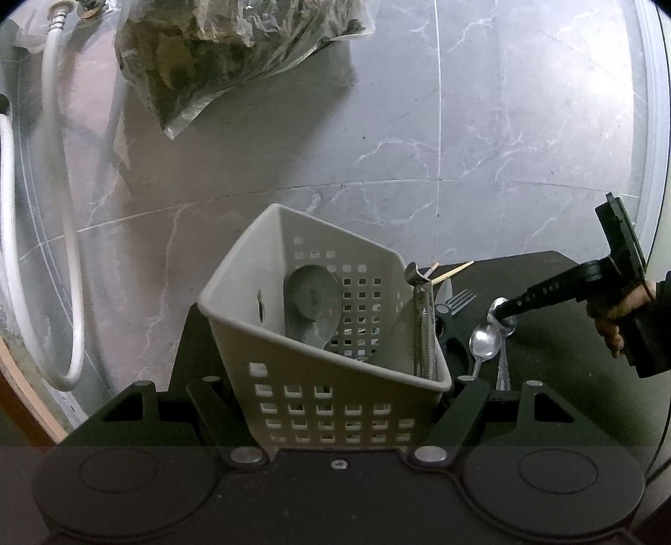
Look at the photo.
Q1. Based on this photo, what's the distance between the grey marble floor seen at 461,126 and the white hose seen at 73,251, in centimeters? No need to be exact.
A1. 57 cm

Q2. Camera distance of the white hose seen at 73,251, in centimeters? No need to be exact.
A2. 30 cm

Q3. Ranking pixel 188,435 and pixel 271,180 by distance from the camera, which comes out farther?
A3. pixel 271,180

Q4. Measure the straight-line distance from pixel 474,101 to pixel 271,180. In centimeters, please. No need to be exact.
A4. 32 cm

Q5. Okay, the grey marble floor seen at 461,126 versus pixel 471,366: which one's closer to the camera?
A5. pixel 471,366

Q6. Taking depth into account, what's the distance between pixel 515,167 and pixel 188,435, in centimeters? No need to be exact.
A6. 55 cm

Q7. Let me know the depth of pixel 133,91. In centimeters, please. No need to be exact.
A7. 26 cm

